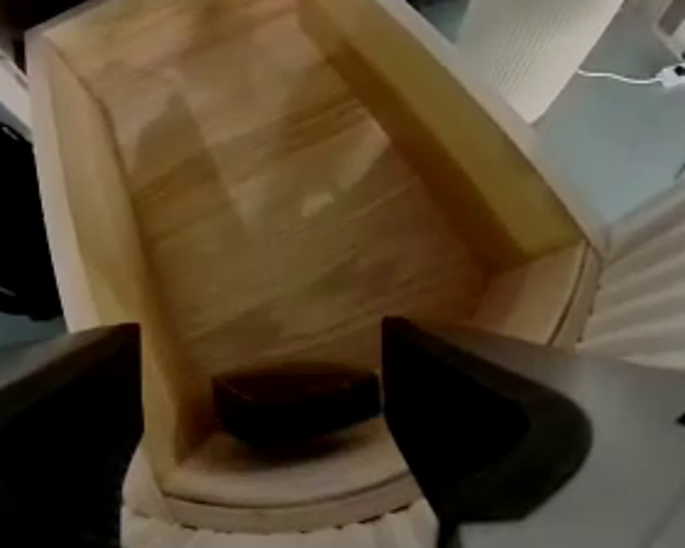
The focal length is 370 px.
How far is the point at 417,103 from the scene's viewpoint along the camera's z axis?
0.643 feet

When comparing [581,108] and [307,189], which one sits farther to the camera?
[581,108]

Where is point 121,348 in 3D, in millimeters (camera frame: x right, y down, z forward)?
(-49, 20, 78)

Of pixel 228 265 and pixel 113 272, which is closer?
pixel 113 272

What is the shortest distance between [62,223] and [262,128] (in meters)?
0.158

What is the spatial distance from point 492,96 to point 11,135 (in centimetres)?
86.8

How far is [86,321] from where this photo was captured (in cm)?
14.5

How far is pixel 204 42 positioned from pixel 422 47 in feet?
0.644

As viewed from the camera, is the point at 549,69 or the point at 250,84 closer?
the point at 250,84

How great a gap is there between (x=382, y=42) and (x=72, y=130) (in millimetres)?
203

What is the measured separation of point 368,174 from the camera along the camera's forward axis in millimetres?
251

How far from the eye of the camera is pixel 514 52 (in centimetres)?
62.8

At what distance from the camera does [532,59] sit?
62.6 centimetres

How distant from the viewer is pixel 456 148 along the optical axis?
0.193 metres

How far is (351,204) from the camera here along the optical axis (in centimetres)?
24.8

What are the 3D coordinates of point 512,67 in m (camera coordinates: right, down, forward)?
(0.369, -0.393, 0.663)

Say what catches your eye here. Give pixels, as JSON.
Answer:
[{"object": "dark knob", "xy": [299, 407]}]

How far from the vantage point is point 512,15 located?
0.561m
